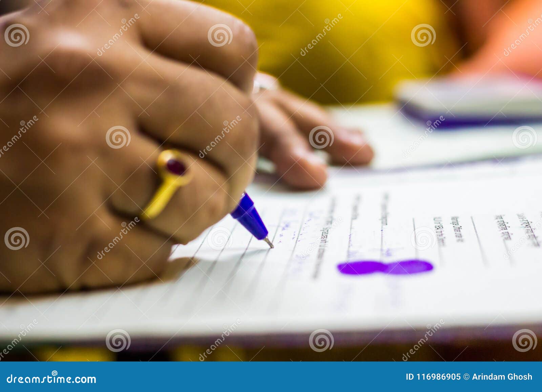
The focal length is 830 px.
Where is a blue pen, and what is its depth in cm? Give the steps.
Location: (251, 219)
Opposite edges: (240, 201), (270, 247)
Size in pixels = √((270 - 240)² + (247 - 201)²) = 55 px
Real size ≈ 1.8 cm
Depth = focal length · real size / size in pixels = 830 · 1.8 / 55 = 27.2 cm
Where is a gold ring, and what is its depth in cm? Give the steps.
Location: (169, 181)
Opposite edges: (151, 218), (180, 151)
Size in pixels = √((180 - 151)² + (218 - 151)²) = 73 px
Real size ≈ 2.1 cm
Depth = focal length · real size / size in pixels = 830 · 2.1 / 73 = 23.9 cm
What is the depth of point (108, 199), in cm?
24.2
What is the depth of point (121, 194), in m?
0.241
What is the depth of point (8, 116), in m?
0.237
